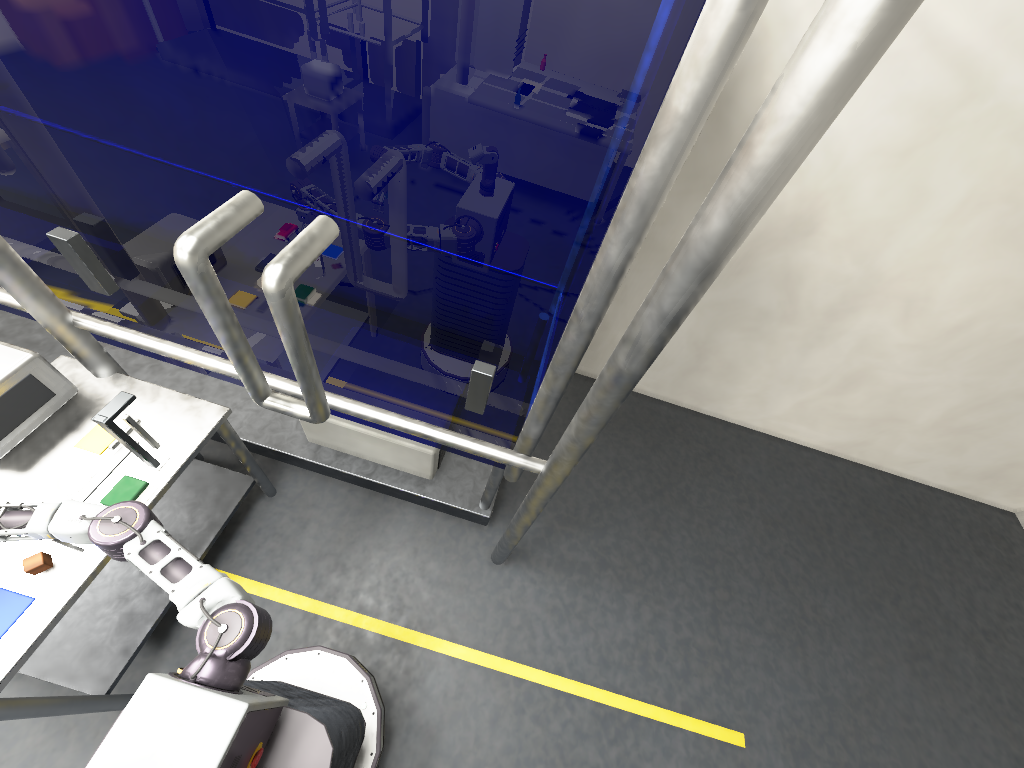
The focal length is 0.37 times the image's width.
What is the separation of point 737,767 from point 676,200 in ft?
8.44

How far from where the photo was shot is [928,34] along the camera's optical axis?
4.387 feet

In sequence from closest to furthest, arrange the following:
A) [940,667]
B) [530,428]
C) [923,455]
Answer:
[530,428]
[940,667]
[923,455]

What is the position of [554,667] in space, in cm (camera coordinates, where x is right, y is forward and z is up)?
(19.7, 188.5, -131.5)

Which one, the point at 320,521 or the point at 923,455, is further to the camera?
the point at 923,455

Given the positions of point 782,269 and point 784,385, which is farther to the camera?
point 784,385

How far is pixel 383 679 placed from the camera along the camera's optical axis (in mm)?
1739

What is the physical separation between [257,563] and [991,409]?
4.08m

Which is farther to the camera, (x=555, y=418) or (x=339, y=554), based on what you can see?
(x=555, y=418)

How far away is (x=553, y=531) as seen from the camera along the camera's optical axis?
2.26 m

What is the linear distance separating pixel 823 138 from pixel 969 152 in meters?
0.51

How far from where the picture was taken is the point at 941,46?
4.430 feet

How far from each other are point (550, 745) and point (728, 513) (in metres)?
1.62

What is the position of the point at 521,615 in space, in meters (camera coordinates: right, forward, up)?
(0.046, 1.984, -1.130)

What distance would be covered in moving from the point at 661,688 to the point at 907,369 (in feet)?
7.22

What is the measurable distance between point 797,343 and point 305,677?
287.6cm

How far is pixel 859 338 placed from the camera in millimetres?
2233

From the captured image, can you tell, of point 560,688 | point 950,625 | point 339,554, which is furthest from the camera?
point 950,625

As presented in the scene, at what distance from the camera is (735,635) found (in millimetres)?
2124

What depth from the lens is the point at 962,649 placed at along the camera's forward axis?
2.32m

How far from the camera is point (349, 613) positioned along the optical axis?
184.9 centimetres

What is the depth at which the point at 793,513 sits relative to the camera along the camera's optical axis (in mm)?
2636

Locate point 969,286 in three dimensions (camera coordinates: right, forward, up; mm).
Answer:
(2135, 1896, 455)
